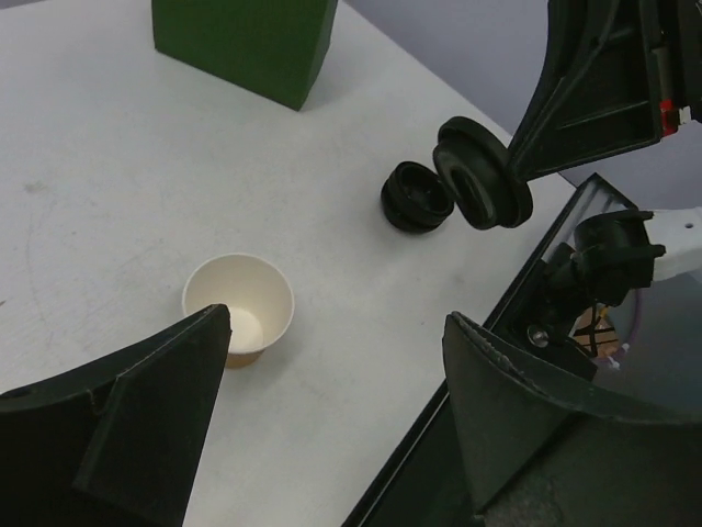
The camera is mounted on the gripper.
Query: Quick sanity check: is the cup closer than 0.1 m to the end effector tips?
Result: No
